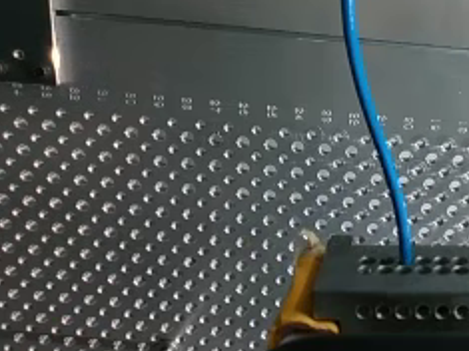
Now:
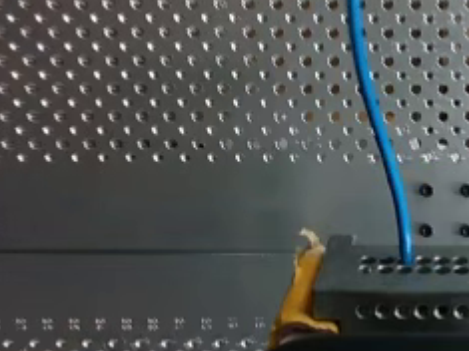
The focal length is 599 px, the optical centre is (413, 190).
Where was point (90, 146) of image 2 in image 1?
out of view
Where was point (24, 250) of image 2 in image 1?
[223, 26]
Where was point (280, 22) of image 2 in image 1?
out of view
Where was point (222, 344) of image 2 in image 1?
[422, 146]
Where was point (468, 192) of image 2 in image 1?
out of view
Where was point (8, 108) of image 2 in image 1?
out of view
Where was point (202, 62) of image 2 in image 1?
out of view
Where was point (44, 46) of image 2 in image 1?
out of view
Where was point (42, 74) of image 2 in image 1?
out of view
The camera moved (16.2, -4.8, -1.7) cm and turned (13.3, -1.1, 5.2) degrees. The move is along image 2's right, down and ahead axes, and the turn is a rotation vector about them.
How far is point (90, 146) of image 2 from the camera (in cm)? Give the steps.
Same point in image 1: out of view, so can't triangulate
Depth: about 44.6 cm
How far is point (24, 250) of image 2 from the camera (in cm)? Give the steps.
Same point in image 1: (223, 26)
Lens distortion: small
Without the rotation = (223, 26) rotated by (-13.3, 1.1, -5.2) degrees = (234, 186)
Disparity in x = 234 - 24 = 210 px
Pixels from centre = 234 - 413 = -179 px
Depth = (focal length * move right - pixels from centre * move ahead) / disparity = (599 * 16.2 - (-179) * (-1.7)) / 210 = (9703.8 - 304.3) / 210 = 9399.5 / 210 = 44.8 cm
